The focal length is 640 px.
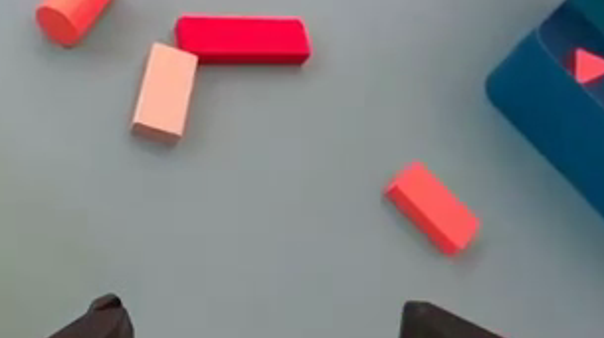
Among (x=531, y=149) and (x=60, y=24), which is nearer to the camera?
(x=60, y=24)

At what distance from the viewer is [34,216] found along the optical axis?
33.4 cm

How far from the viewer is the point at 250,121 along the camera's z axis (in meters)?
0.419

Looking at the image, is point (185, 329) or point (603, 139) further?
point (603, 139)

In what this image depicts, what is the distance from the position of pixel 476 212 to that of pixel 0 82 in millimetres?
325

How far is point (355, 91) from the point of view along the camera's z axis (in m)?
0.467

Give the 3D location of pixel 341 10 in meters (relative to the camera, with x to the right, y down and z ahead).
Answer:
(0.027, -0.117, 0.496)

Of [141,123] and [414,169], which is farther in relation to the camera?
[414,169]

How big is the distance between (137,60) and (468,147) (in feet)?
0.805

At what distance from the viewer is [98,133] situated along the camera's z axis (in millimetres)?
371

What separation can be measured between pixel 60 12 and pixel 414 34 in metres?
0.271

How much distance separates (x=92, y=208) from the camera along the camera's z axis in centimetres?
35.0

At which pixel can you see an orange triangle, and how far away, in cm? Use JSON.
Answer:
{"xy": [593, 64], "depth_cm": 54.2}

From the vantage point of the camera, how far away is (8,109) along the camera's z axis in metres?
0.354

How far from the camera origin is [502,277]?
1.480 feet

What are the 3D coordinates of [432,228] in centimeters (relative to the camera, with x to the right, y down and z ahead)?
(8.3, 3.9, 43.2)

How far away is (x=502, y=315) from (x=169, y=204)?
0.232 meters

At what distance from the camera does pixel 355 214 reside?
0.423 meters
